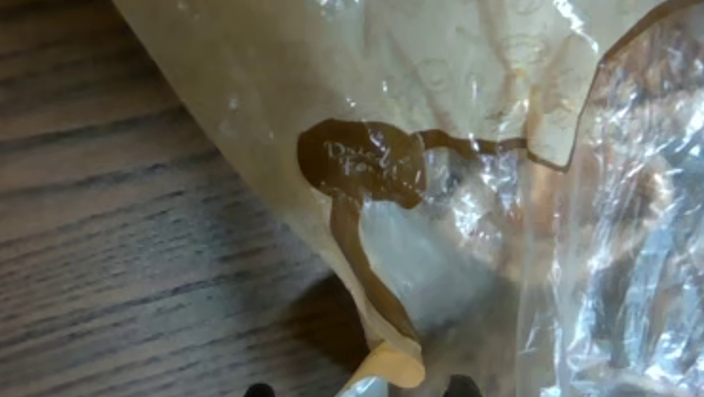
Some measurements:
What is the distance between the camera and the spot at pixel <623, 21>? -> 8.2 centimetres
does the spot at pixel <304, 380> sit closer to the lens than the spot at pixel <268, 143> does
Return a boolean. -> false
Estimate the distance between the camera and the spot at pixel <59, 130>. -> 10.5 centimetres
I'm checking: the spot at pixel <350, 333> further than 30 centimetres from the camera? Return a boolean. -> false
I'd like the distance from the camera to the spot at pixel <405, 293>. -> 11.8 centimetres
